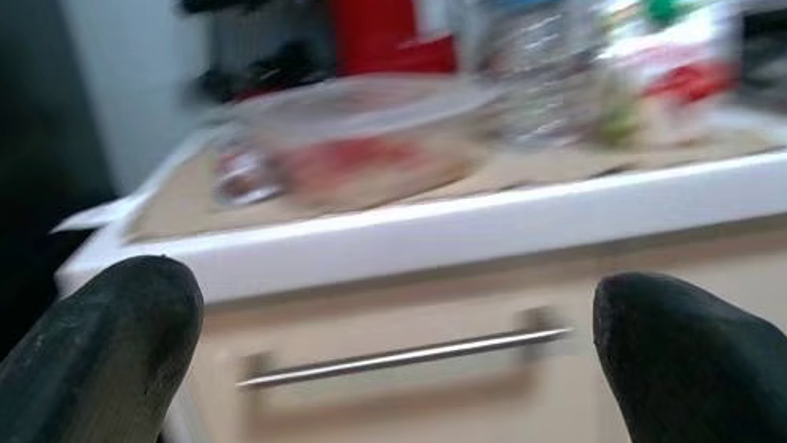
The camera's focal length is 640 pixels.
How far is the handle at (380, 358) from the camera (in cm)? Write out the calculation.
Actual span ≈ 21.1 cm
Endpoints: (237, 387), (554, 324)
Span in the image = √((554 − 237)² + (387 − 324)²) = 323 px
Depth = focal length × actual span / span in the image = 640 × 21.1 / 323 = 41.8 cm
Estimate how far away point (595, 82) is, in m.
0.420
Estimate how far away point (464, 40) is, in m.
0.856
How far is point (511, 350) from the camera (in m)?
0.428
